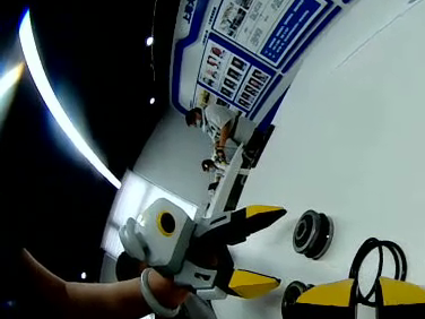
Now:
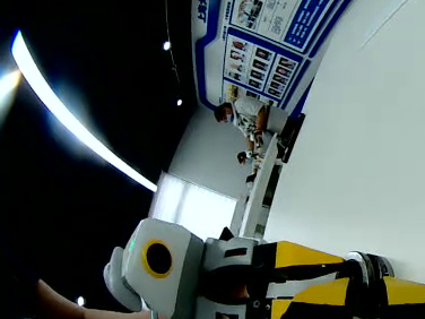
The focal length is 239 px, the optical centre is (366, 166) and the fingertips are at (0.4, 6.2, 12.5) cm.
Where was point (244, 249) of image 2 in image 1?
[225, 216]
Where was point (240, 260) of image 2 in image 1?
[223, 222]
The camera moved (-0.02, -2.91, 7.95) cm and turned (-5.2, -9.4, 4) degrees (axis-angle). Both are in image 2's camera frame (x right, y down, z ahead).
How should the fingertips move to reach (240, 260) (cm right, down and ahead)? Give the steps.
Same point in image 1: (223, 222)
Lens distortion: too large to triangulate
Depth by eye ≈ 15.0 cm
Right of the camera ≈ -9.3 cm
Down from the camera ≈ 7.0 cm
From the fingertips = (right, down, depth) - fingertips = (-9.3, 7.0, 15.0) - (0.4, 6.2, 12.5) = (-9.7, 0.8, 2.5) cm
Between the fingers? no
